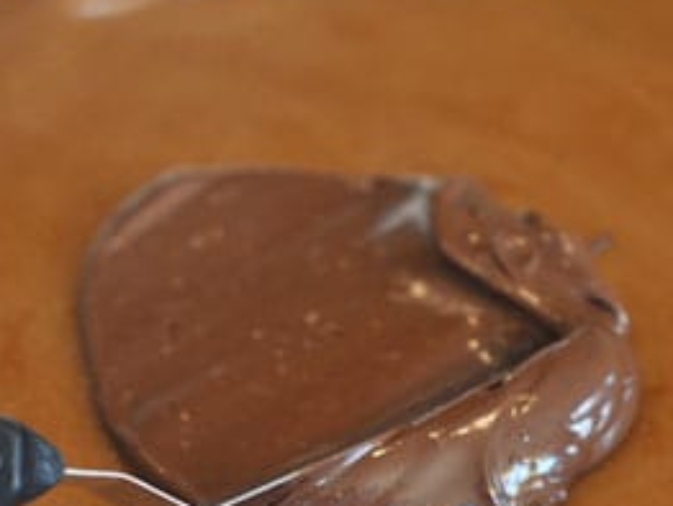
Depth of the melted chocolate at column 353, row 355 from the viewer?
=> Depth: 72.0 centimetres.
